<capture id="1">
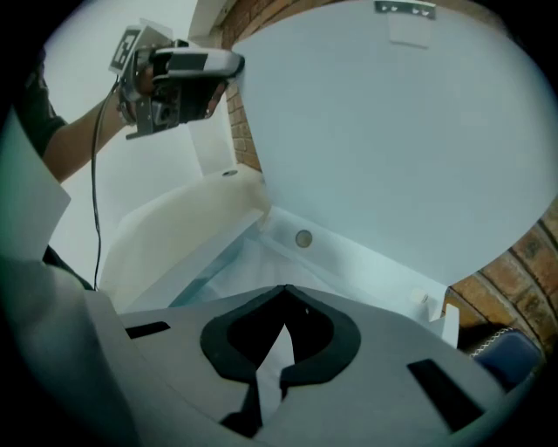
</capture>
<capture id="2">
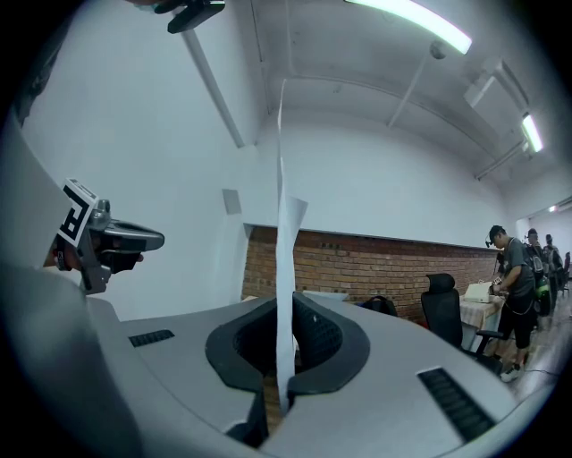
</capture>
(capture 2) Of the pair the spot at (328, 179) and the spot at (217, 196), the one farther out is the spot at (328, 179).
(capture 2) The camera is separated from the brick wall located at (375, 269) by 115.1 cm.
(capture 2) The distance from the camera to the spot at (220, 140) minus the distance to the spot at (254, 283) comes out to -31.7 cm.
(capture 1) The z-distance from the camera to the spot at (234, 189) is 40.1 cm.
